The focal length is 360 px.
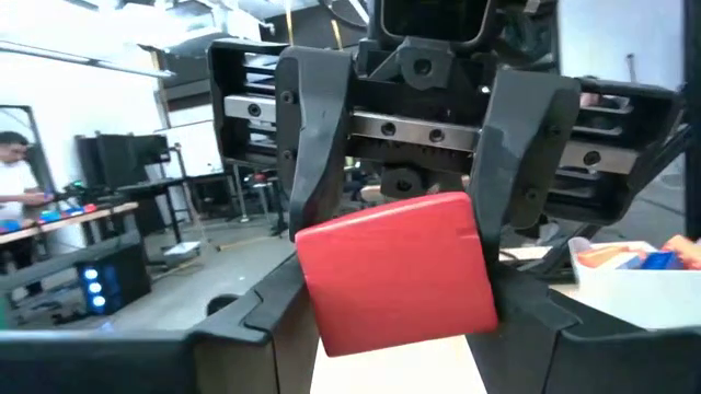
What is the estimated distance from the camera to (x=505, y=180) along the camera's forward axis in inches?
4.07

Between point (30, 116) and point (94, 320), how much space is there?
94.62 inches

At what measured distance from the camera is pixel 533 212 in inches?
5.49

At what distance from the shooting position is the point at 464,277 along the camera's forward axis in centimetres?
8.0

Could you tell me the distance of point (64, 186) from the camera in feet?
12.331

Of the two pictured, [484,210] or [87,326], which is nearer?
[484,210]

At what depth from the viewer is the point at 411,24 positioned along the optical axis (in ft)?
0.521

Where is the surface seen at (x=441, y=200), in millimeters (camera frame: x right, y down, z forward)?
(20, 0, 82)

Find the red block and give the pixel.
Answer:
(400, 268)

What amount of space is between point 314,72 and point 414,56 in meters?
0.045

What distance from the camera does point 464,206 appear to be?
0.082 metres

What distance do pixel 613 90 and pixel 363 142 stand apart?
0.097m

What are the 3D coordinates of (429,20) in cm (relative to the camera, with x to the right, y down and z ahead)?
(3.3, -7.9, 15.4)

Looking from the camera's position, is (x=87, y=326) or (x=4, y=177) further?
(x=4, y=177)

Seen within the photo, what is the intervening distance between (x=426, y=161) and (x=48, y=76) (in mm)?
5432

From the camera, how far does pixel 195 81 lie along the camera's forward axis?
5.331m

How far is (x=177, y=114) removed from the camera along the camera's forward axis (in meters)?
5.322
